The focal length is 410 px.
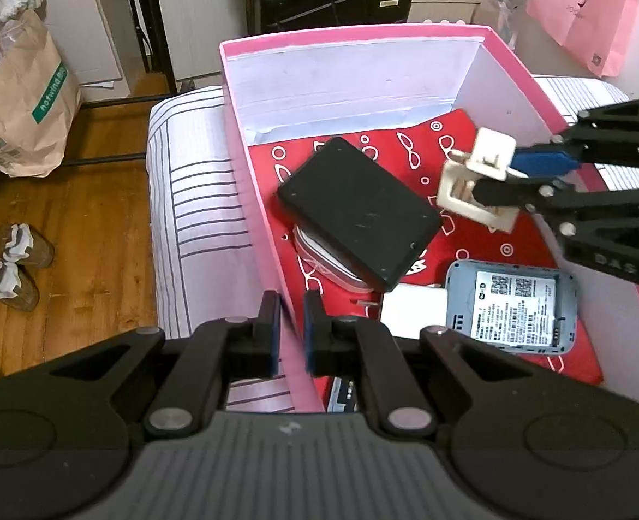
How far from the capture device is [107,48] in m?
0.940

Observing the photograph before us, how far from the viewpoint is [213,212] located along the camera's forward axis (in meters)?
0.280

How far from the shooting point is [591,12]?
0.665m

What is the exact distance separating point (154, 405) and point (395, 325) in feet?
0.628

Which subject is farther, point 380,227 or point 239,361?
point 380,227

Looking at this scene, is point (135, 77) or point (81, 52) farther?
point (135, 77)

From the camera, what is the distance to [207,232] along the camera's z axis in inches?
10.82

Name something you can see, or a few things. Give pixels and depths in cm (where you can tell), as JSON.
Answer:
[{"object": "white charger", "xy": [407, 311], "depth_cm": 24.3}, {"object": "grey pocket router", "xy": [511, 305], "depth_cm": 24.7}, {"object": "pink shopping bag", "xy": [581, 5], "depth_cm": 68.7}, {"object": "pink box", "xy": [239, 98]}, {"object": "cream plastic clip", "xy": [493, 149], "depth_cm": 21.1}, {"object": "striped bed sheet", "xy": [195, 207], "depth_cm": 28.1}]

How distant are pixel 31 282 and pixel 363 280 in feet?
3.267

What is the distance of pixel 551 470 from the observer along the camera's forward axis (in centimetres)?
4.8

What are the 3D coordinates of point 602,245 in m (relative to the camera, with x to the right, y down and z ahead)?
(0.123, -0.002, 0.145)

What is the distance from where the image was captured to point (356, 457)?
0.056 m

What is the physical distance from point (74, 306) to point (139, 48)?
33.75 inches

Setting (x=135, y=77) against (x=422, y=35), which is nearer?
(x=422, y=35)

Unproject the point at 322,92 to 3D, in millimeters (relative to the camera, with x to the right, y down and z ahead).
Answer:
(3, -117, 269)

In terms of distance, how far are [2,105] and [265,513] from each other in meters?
0.943

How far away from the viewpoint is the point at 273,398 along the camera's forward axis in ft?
0.746

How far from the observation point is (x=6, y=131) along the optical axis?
0.661m
